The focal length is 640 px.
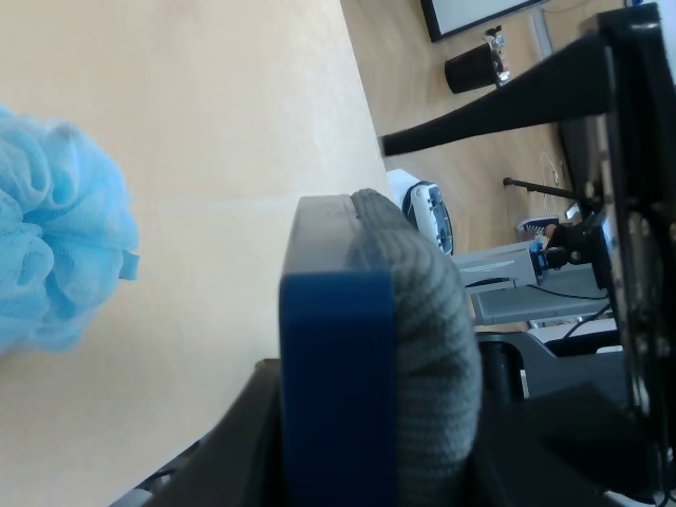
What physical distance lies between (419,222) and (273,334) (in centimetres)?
87.3

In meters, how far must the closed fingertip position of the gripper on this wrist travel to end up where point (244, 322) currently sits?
0.456

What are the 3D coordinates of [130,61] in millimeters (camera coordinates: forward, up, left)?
(506, 150, 164)

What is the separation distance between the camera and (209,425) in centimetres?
51.0

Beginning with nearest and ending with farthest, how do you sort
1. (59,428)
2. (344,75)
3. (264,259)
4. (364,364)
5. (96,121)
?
1. (364,364)
2. (59,428)
3. (96,121)
4. (264,259)
5. (344,75)

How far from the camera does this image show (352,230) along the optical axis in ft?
0.343

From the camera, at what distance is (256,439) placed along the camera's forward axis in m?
0.088

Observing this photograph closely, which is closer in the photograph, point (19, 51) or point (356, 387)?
point (356, 387)

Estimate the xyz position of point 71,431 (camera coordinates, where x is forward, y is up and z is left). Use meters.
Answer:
(0.407, -0.111, 0.169)

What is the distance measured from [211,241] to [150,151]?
3.54 inches

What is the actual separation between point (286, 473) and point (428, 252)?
3.4cm

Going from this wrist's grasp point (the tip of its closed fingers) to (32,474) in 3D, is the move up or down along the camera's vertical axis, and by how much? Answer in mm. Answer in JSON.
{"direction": "down", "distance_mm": 101}

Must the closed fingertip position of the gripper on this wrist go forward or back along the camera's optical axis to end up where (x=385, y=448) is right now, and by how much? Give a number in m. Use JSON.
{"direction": "back", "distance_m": 0.040}

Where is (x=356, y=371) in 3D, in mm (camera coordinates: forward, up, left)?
(77, -14, -2)

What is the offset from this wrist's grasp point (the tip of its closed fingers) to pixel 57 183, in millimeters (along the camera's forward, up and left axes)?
(189, 62, 139)

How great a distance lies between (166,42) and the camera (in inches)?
21.50

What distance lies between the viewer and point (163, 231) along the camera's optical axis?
503 millimetres

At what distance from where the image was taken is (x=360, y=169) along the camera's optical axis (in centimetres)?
81.0

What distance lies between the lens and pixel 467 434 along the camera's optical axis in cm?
8.6

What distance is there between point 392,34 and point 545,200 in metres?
2.186

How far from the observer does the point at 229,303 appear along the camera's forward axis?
0.554 m

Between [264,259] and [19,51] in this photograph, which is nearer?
[19,51]

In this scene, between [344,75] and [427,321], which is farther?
[344,75]

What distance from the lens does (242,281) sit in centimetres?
57.3

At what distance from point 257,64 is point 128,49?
0.172 meters

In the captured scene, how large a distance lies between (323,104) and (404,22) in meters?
2.504

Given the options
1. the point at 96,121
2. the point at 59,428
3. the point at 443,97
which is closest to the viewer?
the point at 59,428
